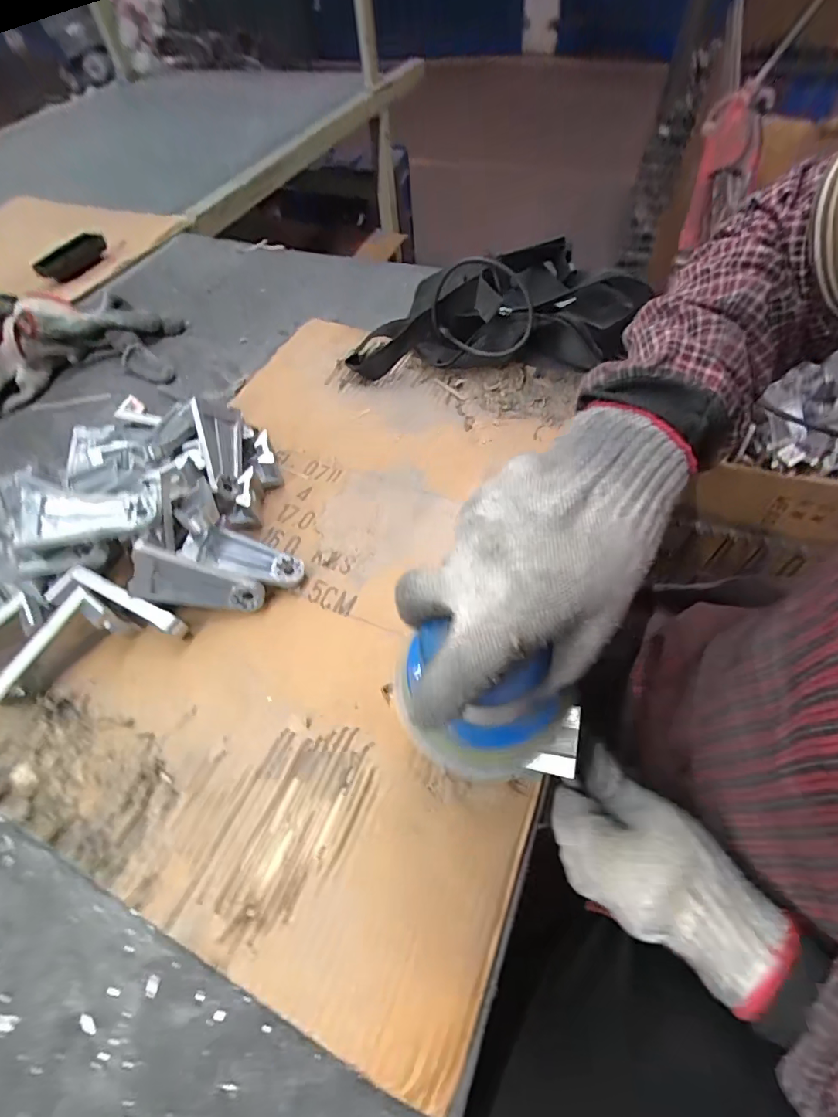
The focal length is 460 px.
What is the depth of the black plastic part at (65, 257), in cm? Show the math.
Opposite edges: (39, 276), (103, 234)
Real size: about 11.9 cm
Size in the image = sqrt((103 - 39)^2 + (276 - 234)^2) = 77 px
Depth = focal length * real size / size in the image = 460 * 11.9 / 77 = 71.1 cm
